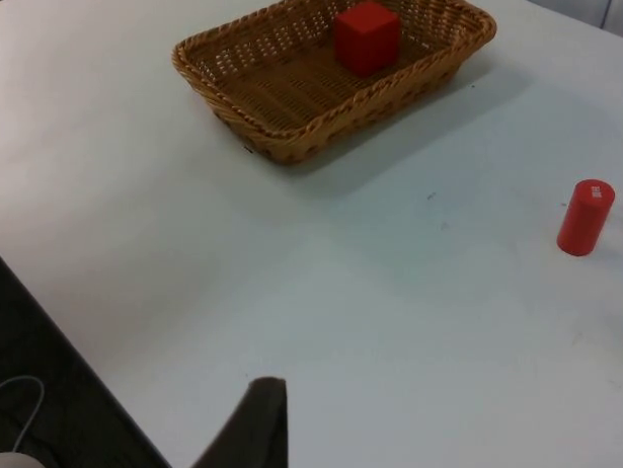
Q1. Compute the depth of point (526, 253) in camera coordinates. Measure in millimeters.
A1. About 507 mm.

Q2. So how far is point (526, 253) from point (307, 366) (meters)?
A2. I get 0.205 m.

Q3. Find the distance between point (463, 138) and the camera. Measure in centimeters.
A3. I'd say 61.2 cm.

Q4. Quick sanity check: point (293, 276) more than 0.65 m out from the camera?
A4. No

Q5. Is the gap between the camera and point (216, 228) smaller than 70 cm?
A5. Yes

